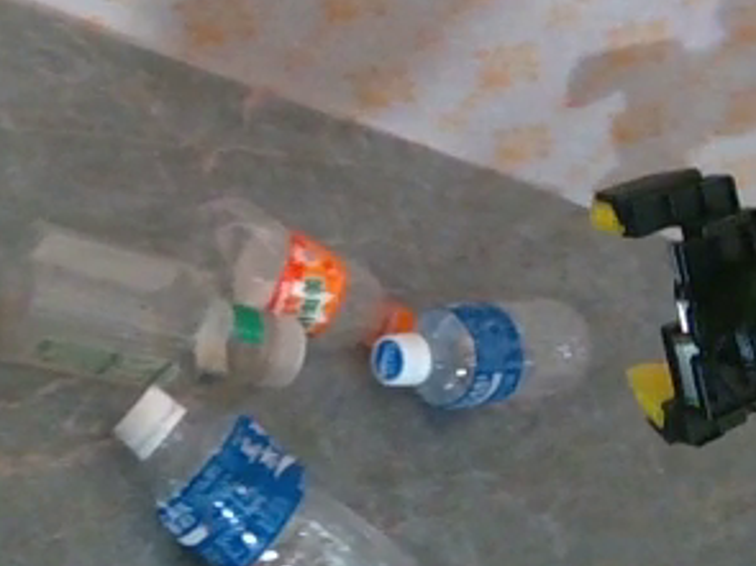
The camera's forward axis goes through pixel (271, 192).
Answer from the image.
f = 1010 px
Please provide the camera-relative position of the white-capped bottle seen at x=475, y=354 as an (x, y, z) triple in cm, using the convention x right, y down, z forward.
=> (12.1, 9.7, 60.1)
